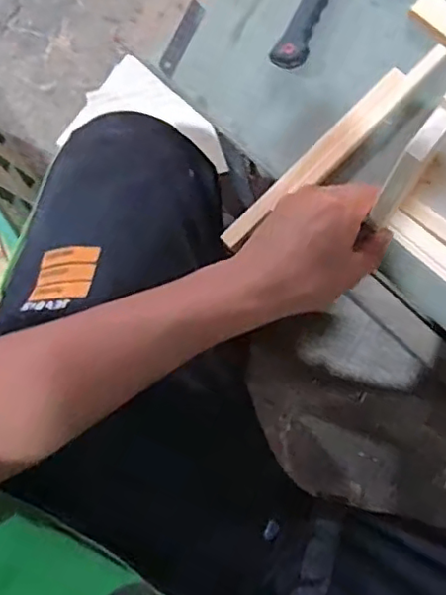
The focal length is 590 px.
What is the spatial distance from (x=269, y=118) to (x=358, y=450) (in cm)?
60.1

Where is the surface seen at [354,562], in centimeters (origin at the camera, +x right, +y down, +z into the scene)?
(10.4, 20.1, 48.0)

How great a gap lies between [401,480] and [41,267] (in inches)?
26.57

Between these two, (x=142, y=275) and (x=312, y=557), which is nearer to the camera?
(x=312, y=557)

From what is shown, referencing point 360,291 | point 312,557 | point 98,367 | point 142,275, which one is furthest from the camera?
point 360,291

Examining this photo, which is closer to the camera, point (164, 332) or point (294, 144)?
point (164, 332)

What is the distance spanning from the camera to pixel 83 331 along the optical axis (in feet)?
1.305

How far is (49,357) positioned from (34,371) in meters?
0.012

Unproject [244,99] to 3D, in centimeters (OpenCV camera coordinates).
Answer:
(2.0, -18.9, 54.1)

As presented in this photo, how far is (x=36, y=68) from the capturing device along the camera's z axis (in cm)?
110.5

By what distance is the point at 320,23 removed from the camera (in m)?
0.538

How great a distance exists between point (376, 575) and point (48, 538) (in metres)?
0.243

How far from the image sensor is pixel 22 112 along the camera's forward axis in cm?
110.4

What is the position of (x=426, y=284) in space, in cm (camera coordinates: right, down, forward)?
(18.2, -1.2, 51.2)

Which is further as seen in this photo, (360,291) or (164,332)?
(360,291)

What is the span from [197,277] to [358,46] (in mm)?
293

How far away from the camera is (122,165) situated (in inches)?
20.21

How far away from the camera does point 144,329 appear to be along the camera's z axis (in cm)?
40.2

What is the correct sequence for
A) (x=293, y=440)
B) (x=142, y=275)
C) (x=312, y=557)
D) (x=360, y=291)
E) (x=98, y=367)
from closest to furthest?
(x=98, y=367), (x=312, y=557), (x=142, y=275), (x=360, y=291), (x=293, y=440)

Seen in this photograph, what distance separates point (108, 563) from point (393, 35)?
0.495 m

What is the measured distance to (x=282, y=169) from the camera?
1.739ft

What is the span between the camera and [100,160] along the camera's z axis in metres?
0.514

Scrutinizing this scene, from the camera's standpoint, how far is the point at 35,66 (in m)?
1.104
